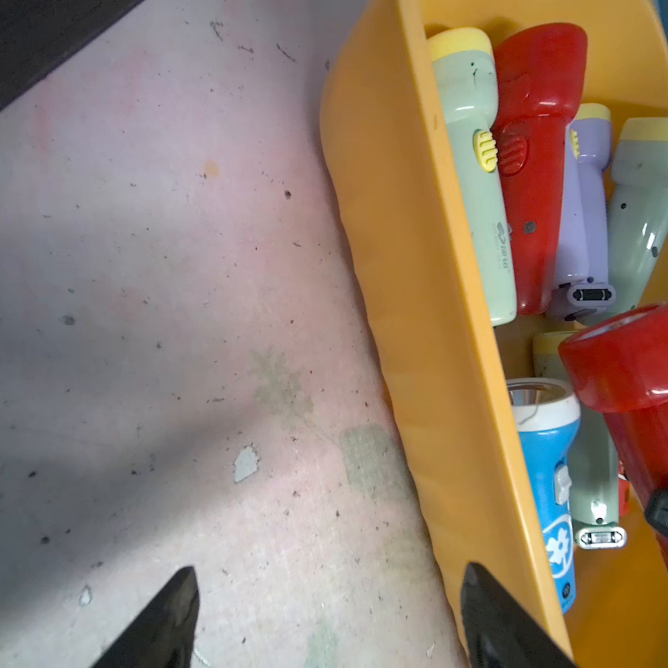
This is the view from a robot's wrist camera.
- Could you estimate how far the red flashlight seen at column 540, row 61 is from the camera? Answer in mm. Just the number.
= 178
- For alignment with the red flashlight seen at column 540, row 61, how much vertical motion in the tool frame does the gripper need? Answer in mm. Just the number. Count down as positive.
= -125
- hmm, the red flashlight seen at column 540, row 61... left of my hand or right?
= right
